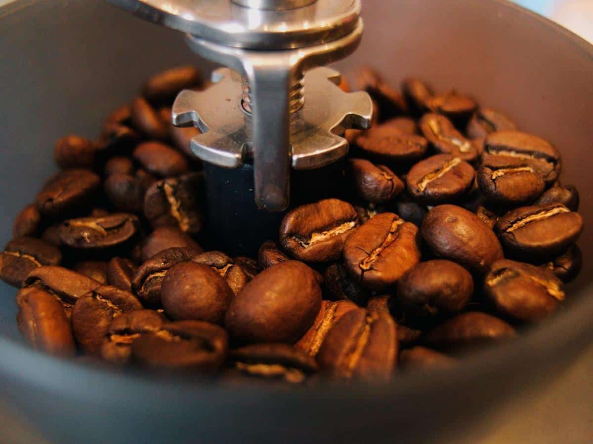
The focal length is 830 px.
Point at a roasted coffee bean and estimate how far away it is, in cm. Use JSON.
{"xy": [182, 346], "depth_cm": 8.6}
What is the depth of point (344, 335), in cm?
8.9
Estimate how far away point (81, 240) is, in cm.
11.6
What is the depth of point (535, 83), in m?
0.125
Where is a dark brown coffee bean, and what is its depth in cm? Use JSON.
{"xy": [275, 304], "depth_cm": 9.3}
